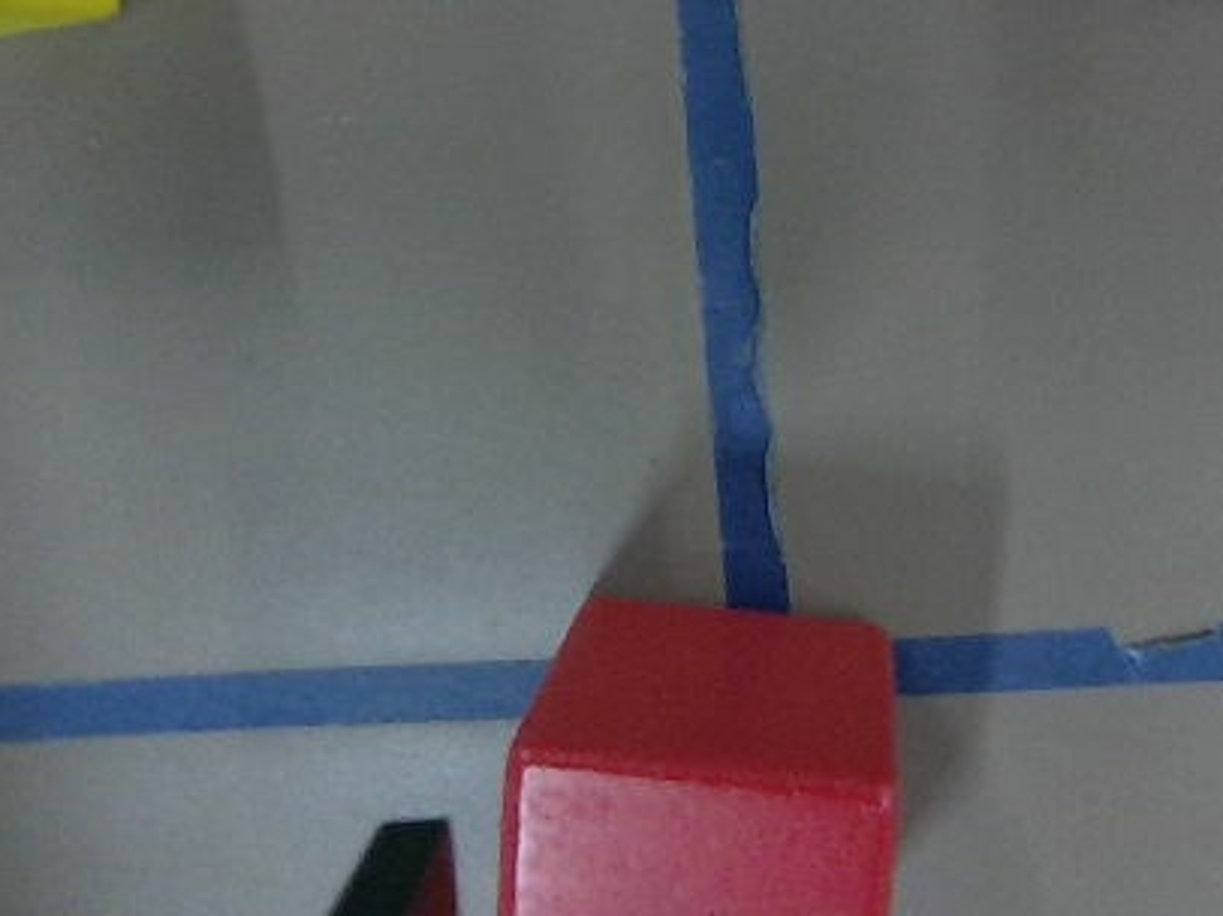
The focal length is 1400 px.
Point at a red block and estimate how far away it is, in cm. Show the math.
Pixel: (697, 836)
Edge pixels: (504, 827), (895, 845)
Size in pixels = √((895 - 504)² + (845 - 827)²) = 391 px
Actual size ≈ 4.9 cm
Depth = focal length · actual size / size in pixels = 1400 · 4.9 / 391 = 17.5 cm
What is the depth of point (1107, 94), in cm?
19.9
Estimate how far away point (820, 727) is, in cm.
18.6
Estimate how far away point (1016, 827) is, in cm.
22.4
